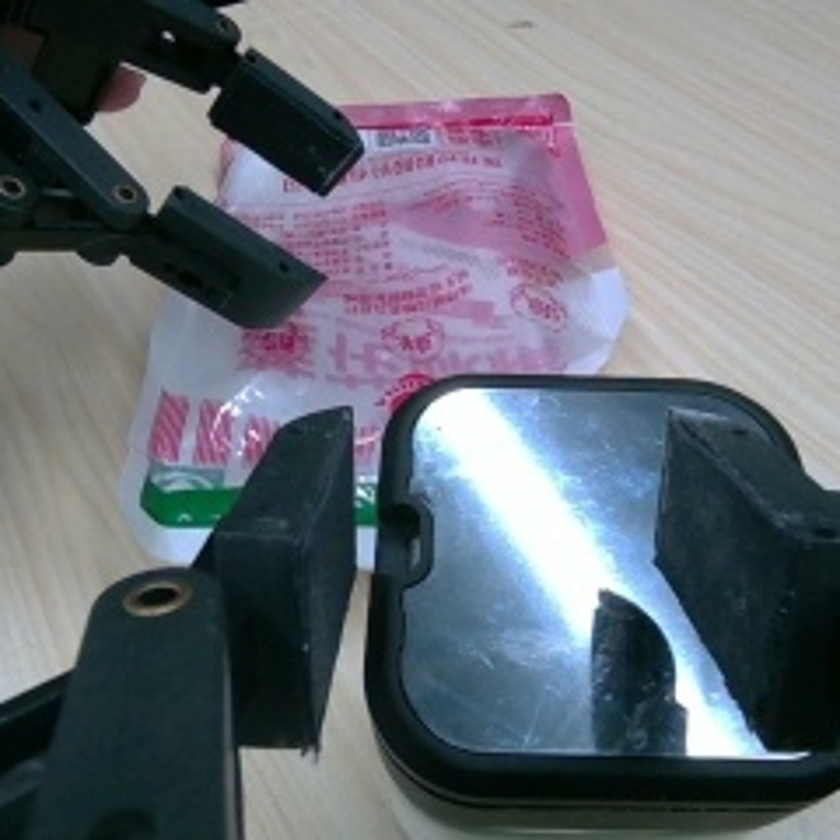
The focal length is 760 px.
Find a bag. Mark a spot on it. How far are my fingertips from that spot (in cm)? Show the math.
Where the fingertips would meet: at (503, 463), depth: about 11.2 cm
Bag: at (456, 246), depth: about 25.4 cm
Forward = object depth - fingertip depth = 25.4 - 11.2 = 14.2 cm
Right of the fingertips: about -0.4 cm
Down from the fingertips: about -6.4 cm
Total distance = sqrt(forward^2 + right^2 + down^2) = sqrt(14.2^2 + (-0.4)^2 + (-6.4)^2) = 15.6 cm
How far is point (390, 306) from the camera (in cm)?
24.8
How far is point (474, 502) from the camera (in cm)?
13.1
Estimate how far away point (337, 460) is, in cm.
8.7
